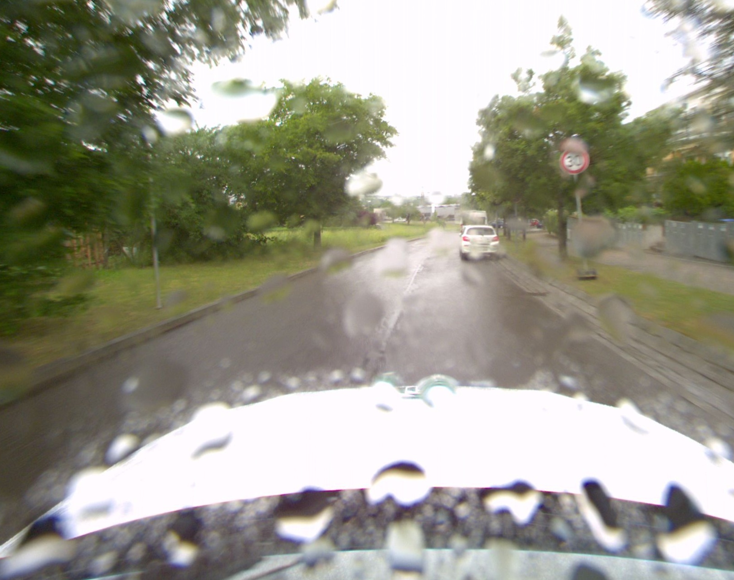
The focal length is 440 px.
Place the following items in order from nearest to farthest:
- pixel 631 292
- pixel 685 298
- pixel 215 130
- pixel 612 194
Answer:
pixel 685 298 → pixel 631 292 → pixel 612 194 → pixel 215 130

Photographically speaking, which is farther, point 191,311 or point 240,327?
point 191,311

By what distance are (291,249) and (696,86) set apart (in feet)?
59.9

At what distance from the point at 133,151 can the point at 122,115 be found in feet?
5.14

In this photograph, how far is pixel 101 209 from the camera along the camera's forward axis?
226 inches

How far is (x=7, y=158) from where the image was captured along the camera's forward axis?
421 cm

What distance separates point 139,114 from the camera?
603cm

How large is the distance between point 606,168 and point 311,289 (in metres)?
7.69

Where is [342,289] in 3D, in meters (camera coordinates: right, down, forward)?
(-0.52, -0.06, 10.57)

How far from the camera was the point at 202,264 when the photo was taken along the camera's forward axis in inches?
650

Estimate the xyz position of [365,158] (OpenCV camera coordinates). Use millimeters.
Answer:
(-10, -5506, 18106)

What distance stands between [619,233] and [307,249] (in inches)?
614

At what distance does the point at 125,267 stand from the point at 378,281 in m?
8.27

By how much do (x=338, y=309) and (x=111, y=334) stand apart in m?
3.39

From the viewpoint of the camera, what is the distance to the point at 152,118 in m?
6.03

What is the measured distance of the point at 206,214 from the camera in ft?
52.5

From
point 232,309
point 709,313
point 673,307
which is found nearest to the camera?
point 709,313

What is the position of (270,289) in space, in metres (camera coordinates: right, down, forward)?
(-2.22, -0.06, 10.81)

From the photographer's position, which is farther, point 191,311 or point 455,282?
point 455,282

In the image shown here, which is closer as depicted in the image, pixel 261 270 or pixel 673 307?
pixel 673 307

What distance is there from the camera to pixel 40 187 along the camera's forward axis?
4887mm

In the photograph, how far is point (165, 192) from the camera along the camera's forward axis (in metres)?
6.61

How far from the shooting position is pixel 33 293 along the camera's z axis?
18.6ft
